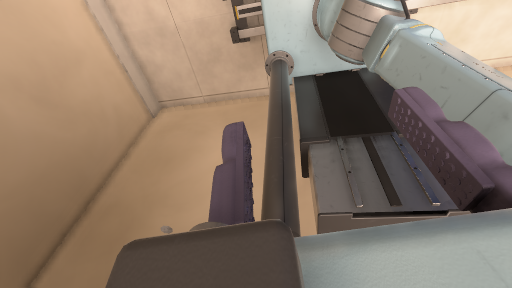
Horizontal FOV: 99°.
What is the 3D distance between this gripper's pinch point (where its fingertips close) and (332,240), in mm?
76

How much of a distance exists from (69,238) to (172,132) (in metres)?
0.672

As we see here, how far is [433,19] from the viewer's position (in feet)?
3.609

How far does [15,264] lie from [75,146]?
45.0cm

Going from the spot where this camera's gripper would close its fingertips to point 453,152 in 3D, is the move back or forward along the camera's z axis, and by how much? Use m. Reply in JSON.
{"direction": "back", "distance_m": 0.043}

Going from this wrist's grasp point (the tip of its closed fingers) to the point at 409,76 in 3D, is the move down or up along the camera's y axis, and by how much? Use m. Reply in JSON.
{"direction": "up", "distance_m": 0.085}

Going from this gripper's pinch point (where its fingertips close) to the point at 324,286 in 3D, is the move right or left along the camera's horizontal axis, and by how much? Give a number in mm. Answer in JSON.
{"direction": "right", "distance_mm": 18}

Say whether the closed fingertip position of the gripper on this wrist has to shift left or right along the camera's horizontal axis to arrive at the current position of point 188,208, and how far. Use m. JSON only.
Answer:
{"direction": "left", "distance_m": 0.266}

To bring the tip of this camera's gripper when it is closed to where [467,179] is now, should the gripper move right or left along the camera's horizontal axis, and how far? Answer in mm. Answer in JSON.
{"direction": "right", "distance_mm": 72}

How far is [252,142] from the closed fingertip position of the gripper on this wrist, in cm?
100.1

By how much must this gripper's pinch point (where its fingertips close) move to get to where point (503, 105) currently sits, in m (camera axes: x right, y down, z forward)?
(0.227, -0.028, 0.080)

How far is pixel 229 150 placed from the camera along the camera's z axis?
0.329ft

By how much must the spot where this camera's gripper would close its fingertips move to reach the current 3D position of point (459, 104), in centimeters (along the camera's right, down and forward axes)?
(22.0, -3.5, 11.7)

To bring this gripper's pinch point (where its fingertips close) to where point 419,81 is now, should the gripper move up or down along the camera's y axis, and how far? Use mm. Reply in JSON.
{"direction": "up", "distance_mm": 74}

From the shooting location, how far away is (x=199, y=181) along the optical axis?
3.228ft

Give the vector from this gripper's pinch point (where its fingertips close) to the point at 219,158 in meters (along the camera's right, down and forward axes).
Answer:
(-0.173, 0.077, 0.955)

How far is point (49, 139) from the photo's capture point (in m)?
0.861

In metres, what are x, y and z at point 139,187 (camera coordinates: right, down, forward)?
(-0.539, 0.201, 1.023)

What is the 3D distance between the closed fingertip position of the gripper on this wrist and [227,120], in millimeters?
1212

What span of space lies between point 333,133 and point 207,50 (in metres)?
1.059
